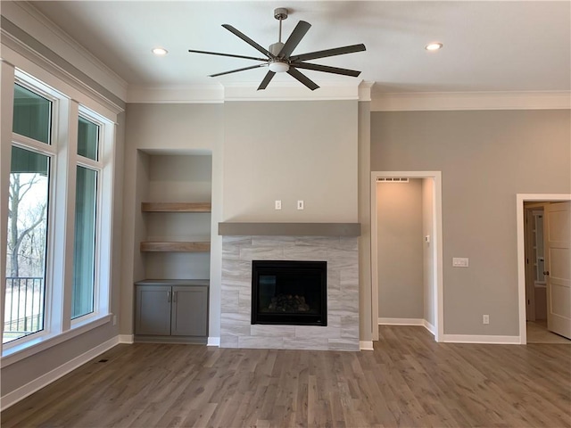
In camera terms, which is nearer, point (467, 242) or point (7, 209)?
point (7, 209)

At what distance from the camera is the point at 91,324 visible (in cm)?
402

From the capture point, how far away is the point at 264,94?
458cm

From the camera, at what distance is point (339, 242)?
4.47 metres

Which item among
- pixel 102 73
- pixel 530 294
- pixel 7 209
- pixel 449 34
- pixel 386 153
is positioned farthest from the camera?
pixel 530 294

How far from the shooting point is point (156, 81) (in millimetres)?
4613

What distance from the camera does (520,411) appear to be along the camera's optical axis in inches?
114

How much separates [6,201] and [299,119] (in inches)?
127

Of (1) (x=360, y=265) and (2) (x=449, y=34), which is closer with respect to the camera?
(2) (x=449, y=34)

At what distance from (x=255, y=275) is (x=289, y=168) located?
146 cm

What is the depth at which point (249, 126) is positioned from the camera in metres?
4.59

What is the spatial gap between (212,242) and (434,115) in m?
3.57

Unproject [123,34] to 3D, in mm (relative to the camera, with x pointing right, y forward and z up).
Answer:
(-1615, 3475, 1793)

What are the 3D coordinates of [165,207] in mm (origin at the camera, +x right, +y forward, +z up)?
(-1689, 4902, 94)

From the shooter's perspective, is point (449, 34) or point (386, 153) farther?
point (386, 153)

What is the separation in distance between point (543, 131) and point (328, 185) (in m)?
3.12

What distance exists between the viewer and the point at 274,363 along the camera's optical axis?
3914 mm

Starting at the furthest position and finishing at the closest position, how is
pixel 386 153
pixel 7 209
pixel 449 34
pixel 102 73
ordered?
pixel 386 153 → pixel 102 73 → pixel 449 34 → pixel 7 209

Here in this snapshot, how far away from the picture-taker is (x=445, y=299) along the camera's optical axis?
478 cm

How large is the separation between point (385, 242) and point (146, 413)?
417 centimetres

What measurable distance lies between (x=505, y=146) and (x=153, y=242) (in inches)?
201

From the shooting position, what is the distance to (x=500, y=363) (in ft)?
13.0

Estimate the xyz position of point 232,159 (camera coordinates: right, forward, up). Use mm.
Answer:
(-699, 4586, 722)
